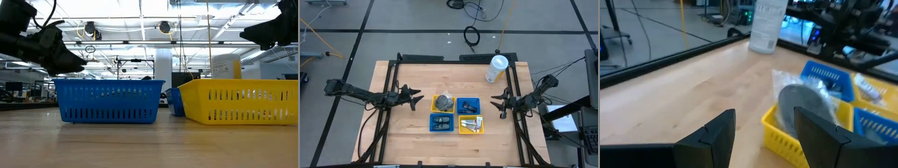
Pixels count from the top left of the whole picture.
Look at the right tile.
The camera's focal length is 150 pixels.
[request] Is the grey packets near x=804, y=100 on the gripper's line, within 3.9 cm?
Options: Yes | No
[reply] No
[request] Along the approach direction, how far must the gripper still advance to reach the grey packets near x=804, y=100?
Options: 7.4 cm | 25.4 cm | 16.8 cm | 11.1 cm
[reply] 11.1 cm
